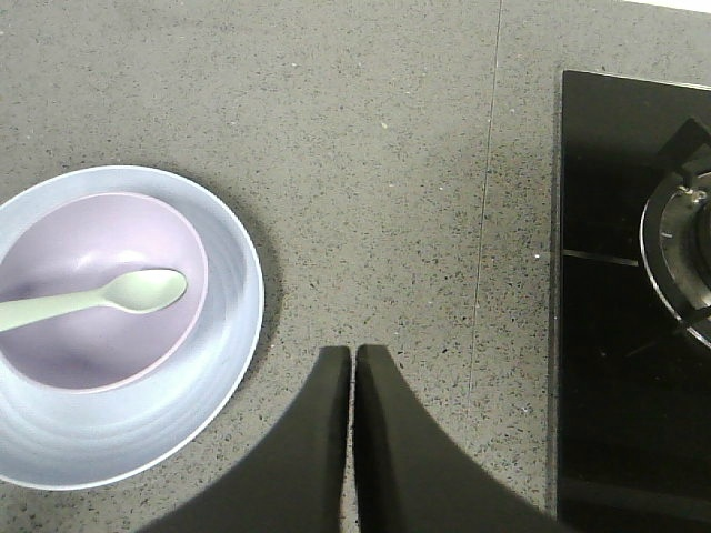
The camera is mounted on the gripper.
[INFO] pixel of the burner: (683, 250)
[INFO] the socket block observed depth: Not in frame.
